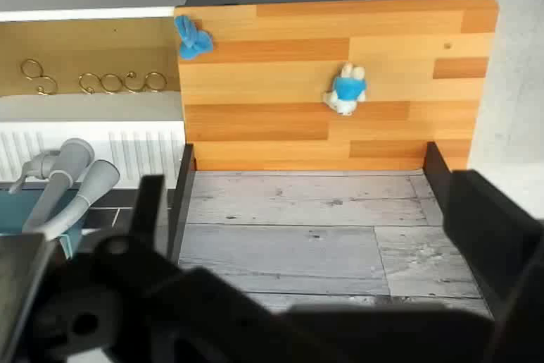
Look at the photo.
A grasp on the white toy requires a jaw opening of about 52 mm.
Measured from the camera, the white toy is 681 mm away.
